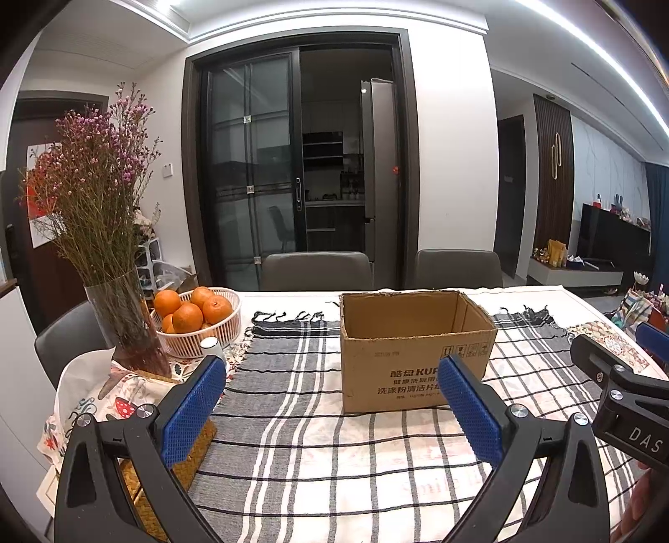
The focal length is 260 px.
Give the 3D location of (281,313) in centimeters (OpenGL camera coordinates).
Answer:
(-13.9, -8.3, -70.4)

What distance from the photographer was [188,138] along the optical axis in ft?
4.450

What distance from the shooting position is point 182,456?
64 mm

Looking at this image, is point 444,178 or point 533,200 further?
point 533,200

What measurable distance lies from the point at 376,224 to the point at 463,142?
84.9cm

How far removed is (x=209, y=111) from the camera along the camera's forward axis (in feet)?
4.491

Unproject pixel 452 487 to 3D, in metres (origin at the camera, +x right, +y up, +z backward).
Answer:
(0.160, -0.269, -0.232)

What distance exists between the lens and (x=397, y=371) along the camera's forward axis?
1.109 ft

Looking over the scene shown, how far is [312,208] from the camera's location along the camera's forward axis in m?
3.428

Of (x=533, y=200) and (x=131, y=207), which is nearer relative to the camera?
(x=131, y=207)

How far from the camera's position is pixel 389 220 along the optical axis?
1.761 metres

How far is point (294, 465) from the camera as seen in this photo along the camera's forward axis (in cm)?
29.0

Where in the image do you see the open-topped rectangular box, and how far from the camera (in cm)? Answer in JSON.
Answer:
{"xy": [413, 351], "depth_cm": 32.4}

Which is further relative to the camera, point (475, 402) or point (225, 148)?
point (225, 148)

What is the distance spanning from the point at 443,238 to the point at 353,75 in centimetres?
269.0

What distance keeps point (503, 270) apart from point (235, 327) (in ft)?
11.571

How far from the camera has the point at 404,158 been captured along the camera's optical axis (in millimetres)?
1445

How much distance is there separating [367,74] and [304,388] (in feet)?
12.007

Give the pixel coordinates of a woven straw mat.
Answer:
[188,464]
